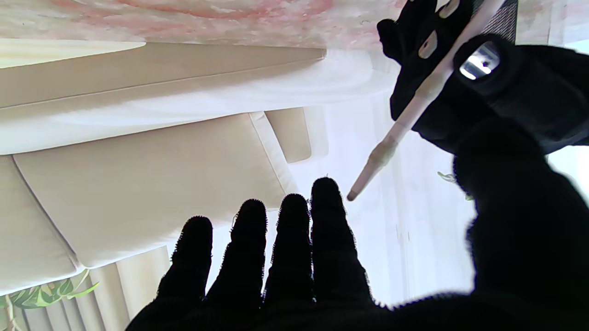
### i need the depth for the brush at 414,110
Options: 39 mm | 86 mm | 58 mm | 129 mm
129 mm

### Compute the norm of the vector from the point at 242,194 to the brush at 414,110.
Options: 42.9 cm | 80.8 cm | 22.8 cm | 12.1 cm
42.9 cm

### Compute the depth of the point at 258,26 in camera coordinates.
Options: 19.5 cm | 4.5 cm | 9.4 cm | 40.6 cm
40.6 cm

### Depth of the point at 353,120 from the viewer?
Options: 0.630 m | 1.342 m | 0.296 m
0.630 m

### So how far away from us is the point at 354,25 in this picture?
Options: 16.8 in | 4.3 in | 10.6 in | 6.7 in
16.8 in

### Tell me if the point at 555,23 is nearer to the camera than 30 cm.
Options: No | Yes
No

